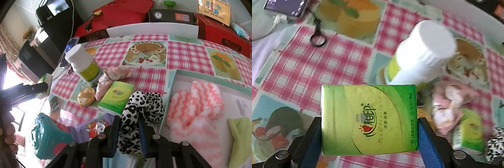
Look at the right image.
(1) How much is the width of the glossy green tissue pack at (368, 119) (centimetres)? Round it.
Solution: Something like 6 centimetres.
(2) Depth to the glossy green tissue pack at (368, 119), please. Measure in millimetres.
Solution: About 104 millimetres.
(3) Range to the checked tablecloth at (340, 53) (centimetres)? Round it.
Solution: Roughly 25 centimetres.
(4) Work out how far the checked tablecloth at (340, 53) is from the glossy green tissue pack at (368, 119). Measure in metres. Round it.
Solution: About 0.16 metres, straight-line.
